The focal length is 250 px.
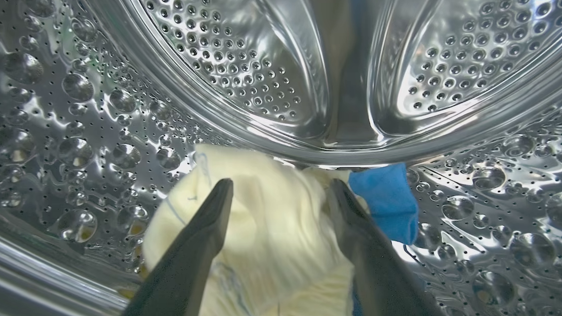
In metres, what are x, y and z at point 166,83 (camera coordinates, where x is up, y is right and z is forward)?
(0.087, -0.133, 0.288)

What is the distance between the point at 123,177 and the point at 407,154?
30.2cm

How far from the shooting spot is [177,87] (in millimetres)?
294

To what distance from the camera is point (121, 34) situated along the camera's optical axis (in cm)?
25.2

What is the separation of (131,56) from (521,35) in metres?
0.385

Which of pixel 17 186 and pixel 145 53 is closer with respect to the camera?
pixel 17 186

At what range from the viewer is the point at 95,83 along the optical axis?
22.3 centimetres

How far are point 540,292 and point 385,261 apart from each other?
7.34 inches

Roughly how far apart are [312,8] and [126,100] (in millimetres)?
202

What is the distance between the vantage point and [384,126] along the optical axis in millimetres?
302

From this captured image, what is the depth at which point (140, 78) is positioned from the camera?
266mm

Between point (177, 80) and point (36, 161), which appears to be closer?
point (36, 161)

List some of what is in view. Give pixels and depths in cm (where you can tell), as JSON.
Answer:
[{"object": "drum", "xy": [81, 99], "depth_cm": 21.0}, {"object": "garment", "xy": [271, 237]}]

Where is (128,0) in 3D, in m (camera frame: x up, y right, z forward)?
(0.162, -0.156, 0.245)

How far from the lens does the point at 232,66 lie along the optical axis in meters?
0.290

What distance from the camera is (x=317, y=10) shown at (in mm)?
231

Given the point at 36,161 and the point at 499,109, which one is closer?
the point at 36,161

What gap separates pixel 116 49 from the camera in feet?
0.815
